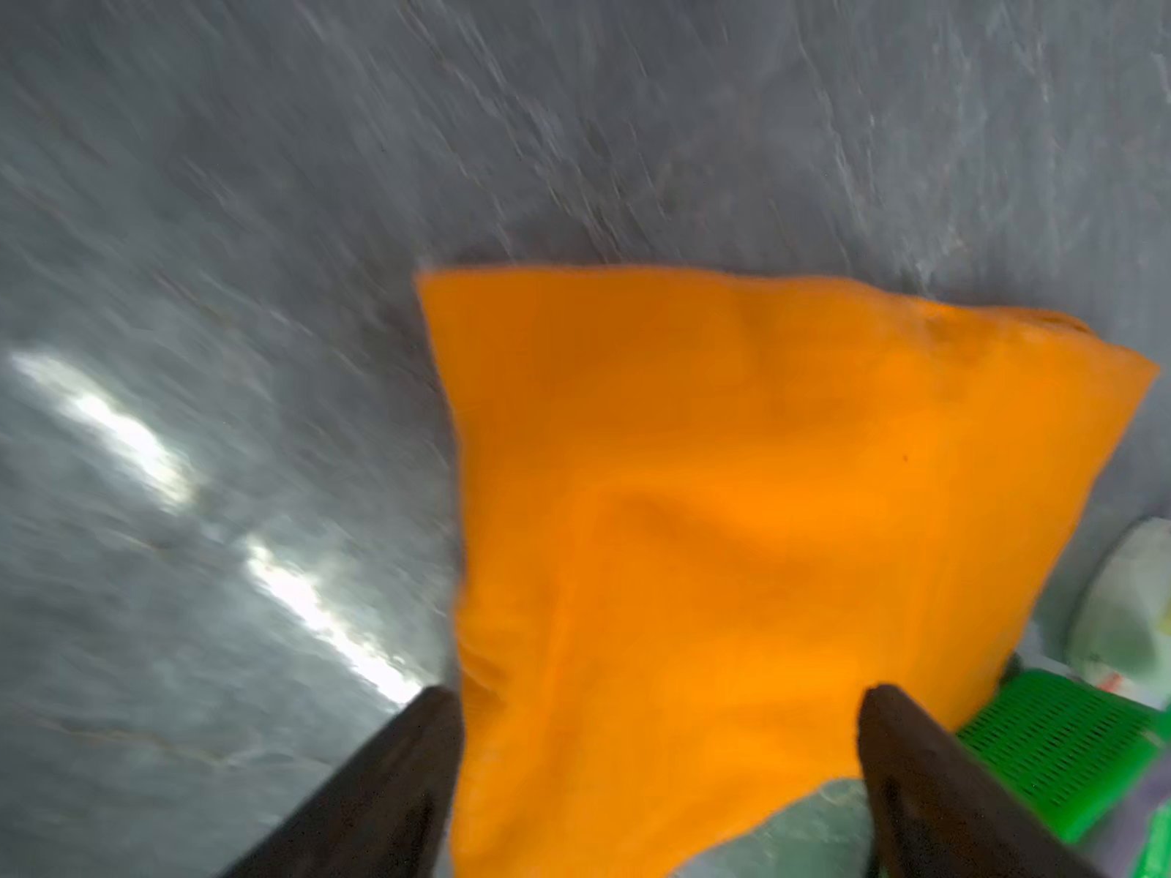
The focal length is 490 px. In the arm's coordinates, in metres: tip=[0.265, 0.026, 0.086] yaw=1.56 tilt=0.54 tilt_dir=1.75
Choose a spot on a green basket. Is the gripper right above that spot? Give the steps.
Green basket: at (1066, 742)
Where the gripper would land: (553, 566)
Offset right in the picture ≈ 0.282 m
Offset up in the picture ≈ -0.185 m
Picture right, in the arm's axes = (cos(yaw), sin(yaw)) = (cos(1.56), sin(1.56)) = (0.011, 1.000)
Picture up, in the arm's axes = (-sin(yaw), cos(yaw)) = (-1.000, 0.011)
Move = offset right * picture right + offset up * picture up = 0.282 * (0.011, 1.000) + (-0.185) * (-1.000, 0.011) = (0.188, 0.280) m
New position = tip + move = (0.265, 0.026) + (0.188, 0.280) = (0.453, 0.306) m
Length of the move = sqrt(0.188^2 + 0.280^2) = 0.337 m
Lined up (within 0.02 m)? 0.337 >= 0.02, so no
